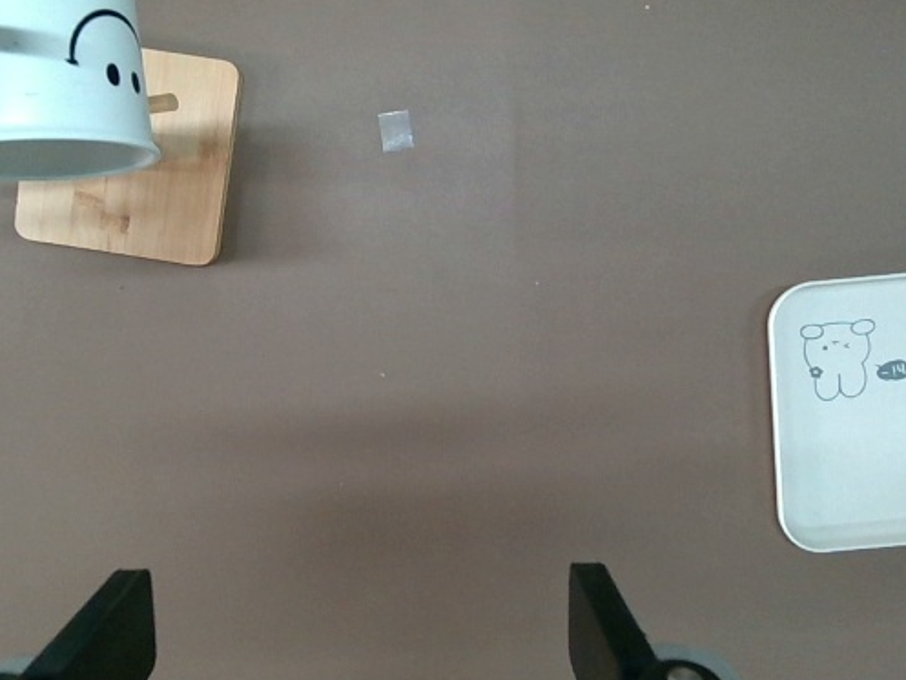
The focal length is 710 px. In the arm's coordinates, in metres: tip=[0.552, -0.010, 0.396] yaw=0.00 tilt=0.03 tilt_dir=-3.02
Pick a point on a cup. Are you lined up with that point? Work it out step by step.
Cup: pixel (31, 55)
Going straight down, the gripper lands at: (411, 348)
Offset right in the picture: about -0.136 m
Offset up in the picture: about 0.154 m
Picture right, in the arm's axes = (cos(yaw), sin(yaw)) = (cos(0.00), sin(0.00)) = (1.000, 0.000)
Picture up, in the arm's axes = (-sin(yaw), cos(yaw)) = (0.000, 1.000)
Move = offset right * picture right + offset up * picture up = -0.136 * (1.000, 0.000) + 0.154 * (0.000, 1.000) = (-0.136, 0.154) m
Target = tip + move = (0.552, -0.010) + (-0.136, 0.154) = (0.416, 0.144) m
Length of the move = sqrt((-0.136)^2 + 0.154^2) = 0.205 m
Lined up (within 0.02 m)? 0.205 >= 0.02, so no
